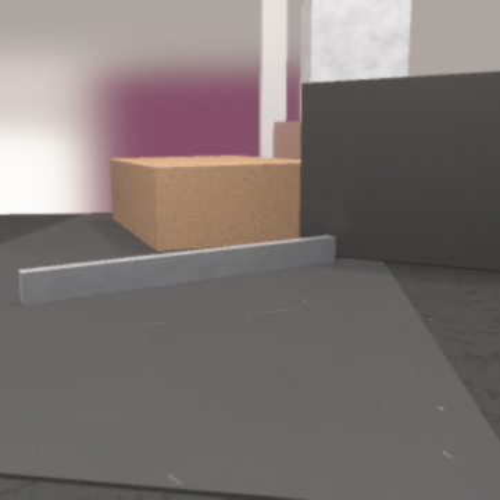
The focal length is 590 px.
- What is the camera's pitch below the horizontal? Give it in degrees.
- approximately 11 deg
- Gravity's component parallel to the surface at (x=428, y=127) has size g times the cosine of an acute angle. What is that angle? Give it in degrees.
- approximately 0 deg
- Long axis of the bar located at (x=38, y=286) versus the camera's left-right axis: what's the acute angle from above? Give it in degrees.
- approximately 32 deg
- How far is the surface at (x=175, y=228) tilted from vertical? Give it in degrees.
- approximately 0 deg
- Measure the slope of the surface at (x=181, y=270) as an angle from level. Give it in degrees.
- approximately 90 deg
